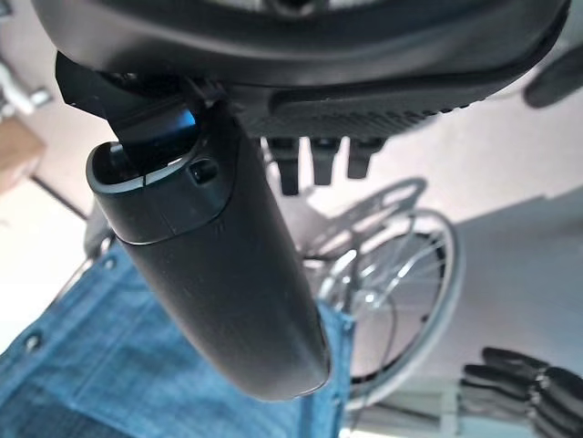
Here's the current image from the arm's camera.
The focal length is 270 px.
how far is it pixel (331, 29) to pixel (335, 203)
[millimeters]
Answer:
688
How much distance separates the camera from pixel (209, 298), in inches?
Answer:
2.6
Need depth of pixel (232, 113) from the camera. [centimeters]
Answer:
6.4
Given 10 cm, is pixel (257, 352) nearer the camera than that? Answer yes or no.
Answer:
yes
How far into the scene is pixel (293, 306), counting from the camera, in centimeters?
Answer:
7.6
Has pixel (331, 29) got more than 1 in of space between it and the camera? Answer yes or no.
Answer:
yes
